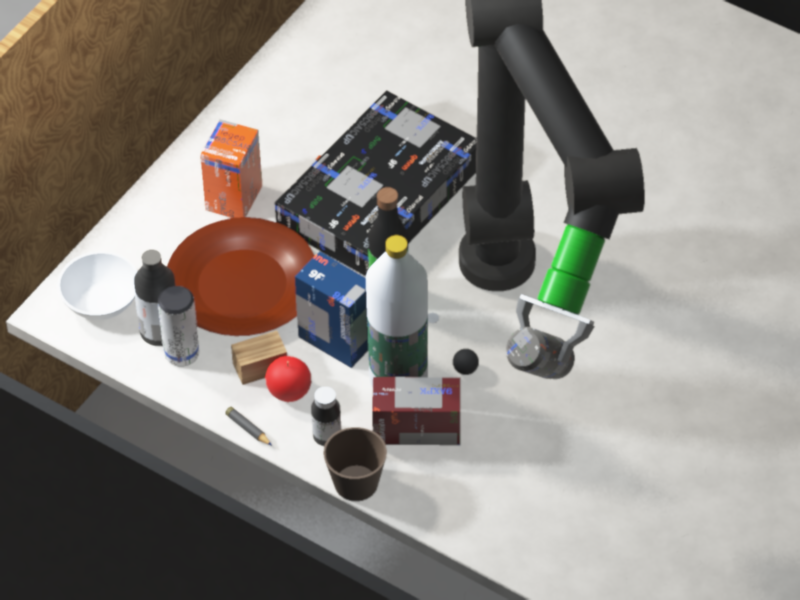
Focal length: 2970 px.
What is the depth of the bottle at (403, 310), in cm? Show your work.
Actual span ≈ 8.6 cm
Edges: (367, 312), (427, 310)
Apparent span = √((427 - 367)² + (312 - 310)²) = 60 px
Distance from the camera = focal length · actual span / apparent span = 2970 · 8.6 / 60 = 425.7 cm
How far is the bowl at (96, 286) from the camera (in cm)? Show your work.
Actual span ≈ 11.4 cm
Edges: (58, 286), (133, 286)
Apparent span = 133 - 58 = 75 px
Distance from the camera = focal length · actual span / apparent span = 2970 · 11.4 / 75 = 451.4 cm
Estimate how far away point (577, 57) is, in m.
4.842
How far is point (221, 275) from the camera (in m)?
4.557
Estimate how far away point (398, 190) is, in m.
4.588
